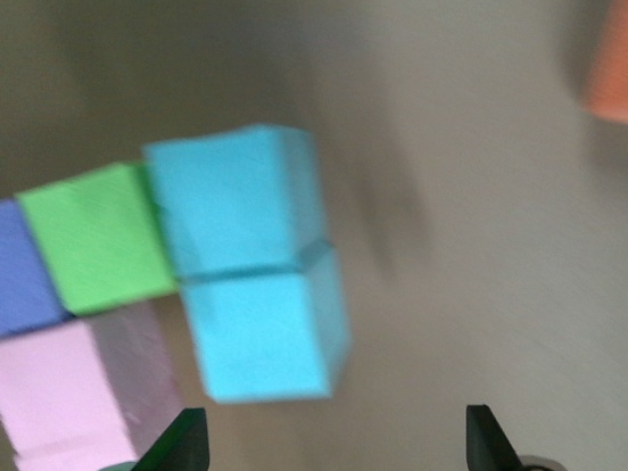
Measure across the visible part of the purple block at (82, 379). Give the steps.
Actual size ≈ 6.0 cm
Endpoints: (67, 323), (97, 434)
Size in pixels = √((97 - 67)² + (434 - 323)²) = 115 px
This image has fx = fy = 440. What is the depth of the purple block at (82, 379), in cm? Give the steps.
Distance from the camera = focal length × actual size / size in pixels = 440 × 6.0 / 115 = 23.0 cm
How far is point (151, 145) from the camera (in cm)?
25.6
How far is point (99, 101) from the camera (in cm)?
25.4
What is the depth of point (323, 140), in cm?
24.3
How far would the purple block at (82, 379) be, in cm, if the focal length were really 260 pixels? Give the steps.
Distance from the camera = focal length × actual size / size in pixels = 260 × 6.0 / 115 = 13.6 cm
